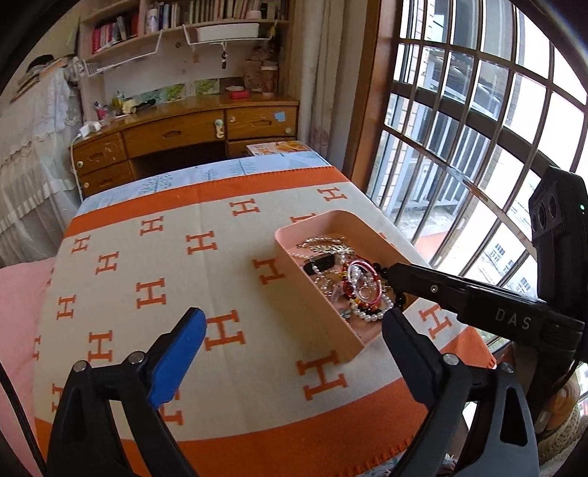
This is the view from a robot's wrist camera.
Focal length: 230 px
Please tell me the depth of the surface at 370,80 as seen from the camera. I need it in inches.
26.4in

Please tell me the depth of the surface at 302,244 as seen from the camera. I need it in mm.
335mm

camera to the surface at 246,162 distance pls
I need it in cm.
53.8cm

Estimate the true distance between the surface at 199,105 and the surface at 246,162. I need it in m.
0.645m

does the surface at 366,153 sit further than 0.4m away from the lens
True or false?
True

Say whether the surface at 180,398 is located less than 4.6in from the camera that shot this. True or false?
False

